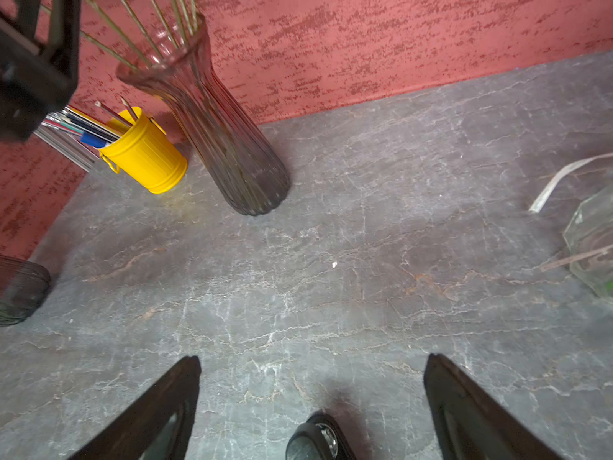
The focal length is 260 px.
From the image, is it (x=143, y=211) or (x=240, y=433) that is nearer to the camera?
(x=240, y=433)

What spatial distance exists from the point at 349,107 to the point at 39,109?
40.3 centimetres

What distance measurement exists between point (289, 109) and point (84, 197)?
1.671 ft

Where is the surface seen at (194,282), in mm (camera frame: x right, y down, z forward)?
(-159, 69, 370)

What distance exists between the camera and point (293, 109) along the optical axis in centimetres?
50.3

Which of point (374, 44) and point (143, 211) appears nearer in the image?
point (374, 44)

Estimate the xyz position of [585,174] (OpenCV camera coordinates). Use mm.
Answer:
(295, -55, 268)

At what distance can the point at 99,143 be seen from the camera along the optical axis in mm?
416

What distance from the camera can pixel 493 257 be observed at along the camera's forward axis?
26.0 cm

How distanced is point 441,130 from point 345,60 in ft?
0.613

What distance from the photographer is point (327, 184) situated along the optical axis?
0.377m

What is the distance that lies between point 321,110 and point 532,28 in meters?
0.323

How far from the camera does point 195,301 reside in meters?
0.353

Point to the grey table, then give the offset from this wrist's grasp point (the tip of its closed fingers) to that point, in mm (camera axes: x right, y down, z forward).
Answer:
(343, 258), offset (43, -17, 217)

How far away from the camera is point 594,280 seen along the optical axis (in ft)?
0.681

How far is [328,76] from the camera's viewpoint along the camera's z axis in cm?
43.9

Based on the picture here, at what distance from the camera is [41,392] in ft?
1.188

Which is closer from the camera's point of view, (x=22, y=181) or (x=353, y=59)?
(x=353, y=59)
